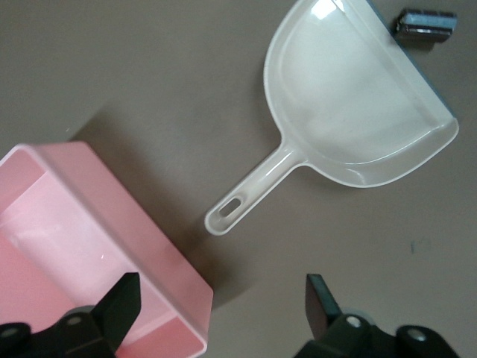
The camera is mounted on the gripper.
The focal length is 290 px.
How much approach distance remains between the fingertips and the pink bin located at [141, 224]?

The pink bin is 8.8 inches ahead.

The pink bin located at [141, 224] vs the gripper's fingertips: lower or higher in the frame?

The pink bin located at [141, 224] is higher in the frame.

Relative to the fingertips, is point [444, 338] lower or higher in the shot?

In the shot, point [444, 338] appears lower than the fingertips.

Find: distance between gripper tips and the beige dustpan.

The beige dustpan is 11.0 inches away.

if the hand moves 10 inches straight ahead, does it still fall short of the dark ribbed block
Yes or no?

no

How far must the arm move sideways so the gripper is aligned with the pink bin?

4.9 inches left.

